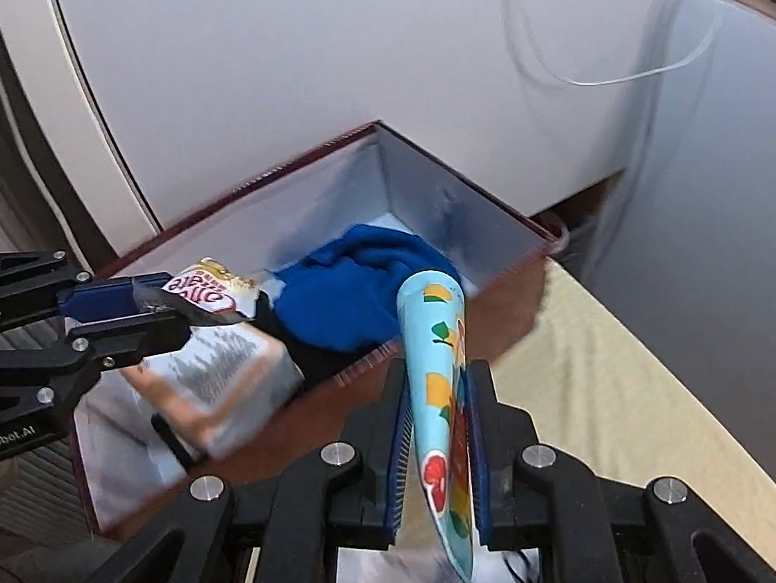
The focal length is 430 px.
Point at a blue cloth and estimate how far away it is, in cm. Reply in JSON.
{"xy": [337, 301], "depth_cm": 28.7}
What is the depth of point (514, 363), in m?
0.295
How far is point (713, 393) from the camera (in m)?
0.630
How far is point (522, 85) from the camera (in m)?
0.405
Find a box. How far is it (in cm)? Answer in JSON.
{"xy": [368, 176], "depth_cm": 36.4}
